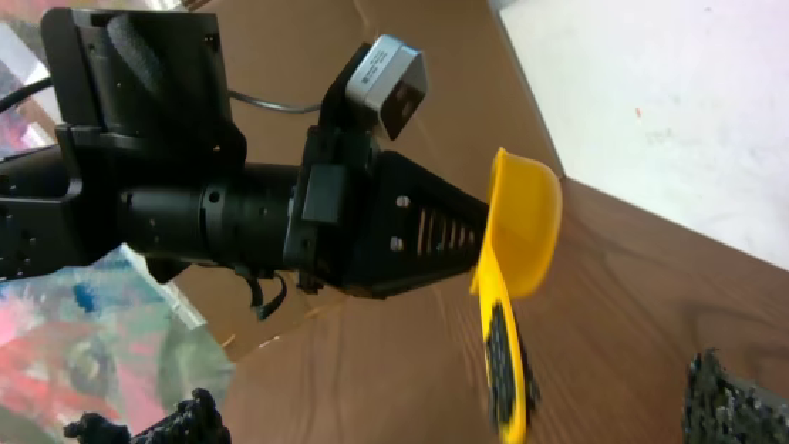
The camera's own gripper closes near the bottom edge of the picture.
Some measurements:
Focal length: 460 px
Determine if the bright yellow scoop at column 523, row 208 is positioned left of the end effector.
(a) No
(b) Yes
(a) No
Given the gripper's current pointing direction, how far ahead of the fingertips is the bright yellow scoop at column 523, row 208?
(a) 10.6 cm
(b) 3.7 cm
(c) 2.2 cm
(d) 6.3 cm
(a) 10.6 cm
